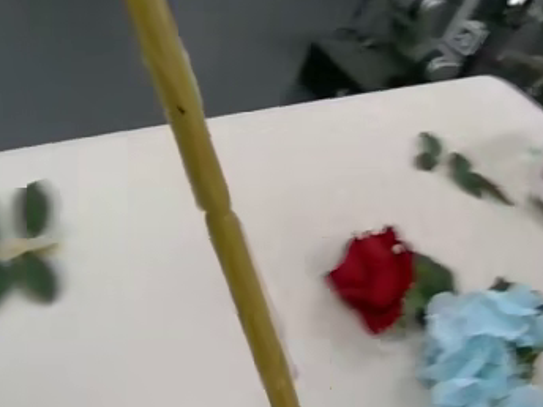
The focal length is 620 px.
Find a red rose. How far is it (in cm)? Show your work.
Location: (376, 278)
Opposite edges: (348, 303), (410, 249)
Apparent size = √((410 - 348)² + (303 - 249)²) = 82 px
Real size ≈ 7.3 cm
Depth = focal length × real size / apparent size = 620 × 7.3 / 82 = 55.2 cm
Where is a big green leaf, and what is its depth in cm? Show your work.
Location: (32, 275)
Opposite edges: (17, 258), (56, 297)
Apparent size = √((56 - 17)² + (297 - 258)²) = 55 px
Real size ≈ 4.0 cm
Depth = focal length × real size / apparent size = 620 × 4.0 / 55 = 45.1 cm
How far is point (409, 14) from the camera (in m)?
2.222
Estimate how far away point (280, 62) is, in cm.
277.7
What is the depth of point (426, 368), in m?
0.530
